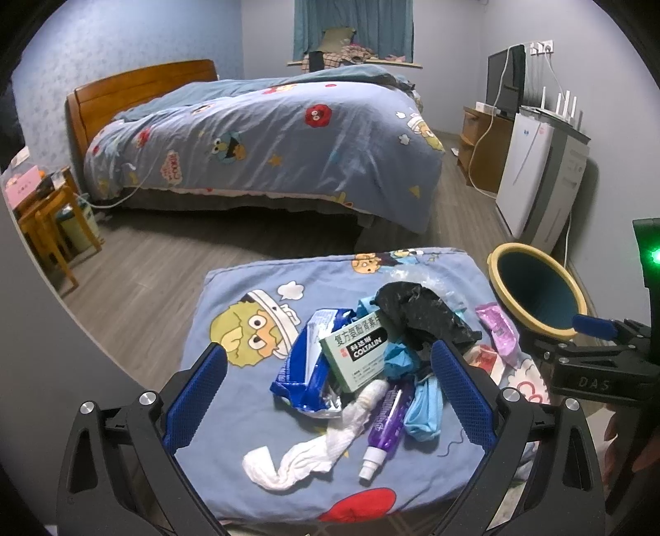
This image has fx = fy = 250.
Operator: Who's farther from the camera here, the spot at pixel column 146, row 327 or the spot at pixel column 185, row 268?
Robot: Depth comparison of the spot at pixel column 146, row 327 and the spot at pixel column 185, row 268: the farther is the spot at pixel column 185, row 268.
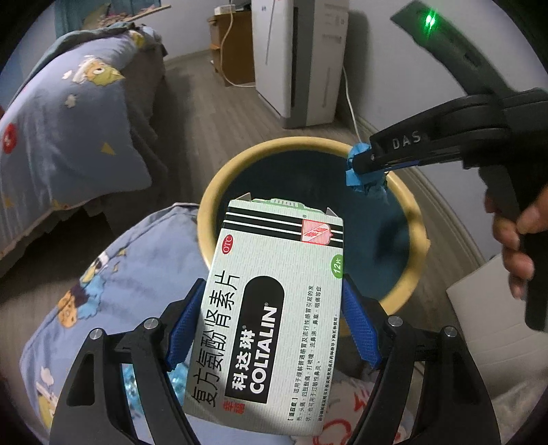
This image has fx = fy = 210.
Operator: Who's farther from the camera here, the spot at pixel column 330, row 234 or the spot at pixel column 447, row 254?
Robot: Depth comparison of the spot at pixel column 330, row 234 and the spot at pixel column 447, row 254: the farther is the spot at pixel column 447, row 254.
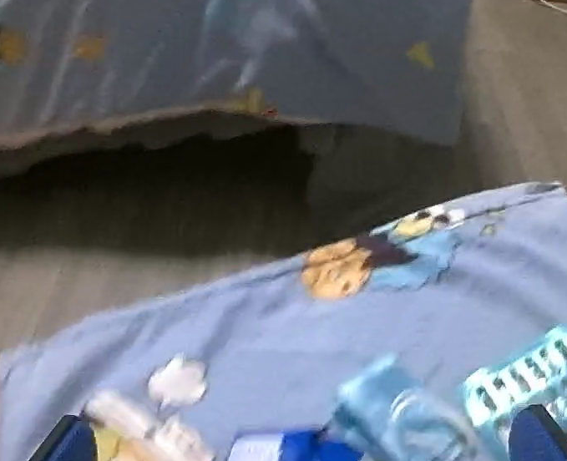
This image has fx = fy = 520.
Operator: Who's farther from the camera here, the spot at pixel column 131, row 454 or the spot at pixel column 493, row 99?
Robot: Depth comparison of the spot at pixel column 131, row 454 and the spot at pixel column 493, row 99: the farther is the spot at pixel column 493, row 99.
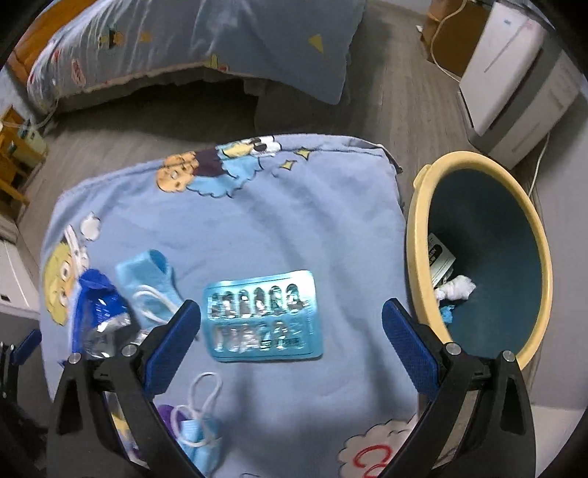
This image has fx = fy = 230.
Operator: Who's farther from the camera here, the spot at pixel column 444, row 215 or the spot at pixel column 209, row 159?
Robot: Depth comparison of the spot at pixel column 444, row 215 and the spot at pixel column 209, row 159: the farther is the spot at pixel column 444, row 215.
